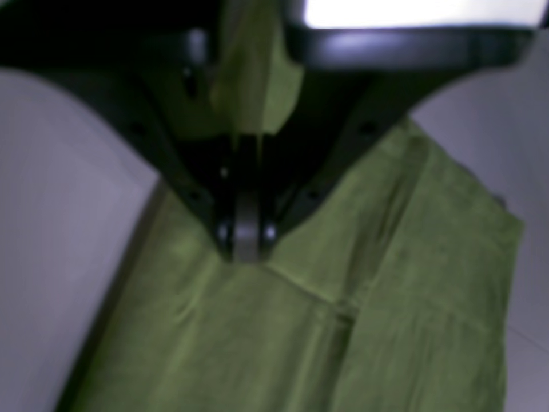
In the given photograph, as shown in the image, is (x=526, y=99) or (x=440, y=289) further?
(x=526, y=99)

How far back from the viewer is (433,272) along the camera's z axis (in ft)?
0.663

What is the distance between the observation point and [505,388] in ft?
0.796

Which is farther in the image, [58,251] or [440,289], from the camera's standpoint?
[440,289]

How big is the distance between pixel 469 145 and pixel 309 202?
0.746 feet

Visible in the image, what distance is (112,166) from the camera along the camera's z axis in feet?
0.303

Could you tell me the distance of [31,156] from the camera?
0.080 m

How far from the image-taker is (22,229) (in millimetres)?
78

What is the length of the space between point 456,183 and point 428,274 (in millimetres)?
78

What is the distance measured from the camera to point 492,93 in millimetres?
295

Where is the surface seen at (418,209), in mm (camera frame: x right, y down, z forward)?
(93, 2, 202)

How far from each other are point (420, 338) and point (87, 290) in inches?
7.00

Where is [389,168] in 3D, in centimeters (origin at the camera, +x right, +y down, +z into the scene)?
(7.1, -2.3, 19.0)

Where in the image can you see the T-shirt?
[297,320]

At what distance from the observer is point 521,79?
1.148ft

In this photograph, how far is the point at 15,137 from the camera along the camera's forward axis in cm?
7.9

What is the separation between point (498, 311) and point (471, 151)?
0.125 meters

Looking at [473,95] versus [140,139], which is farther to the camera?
[473,95]
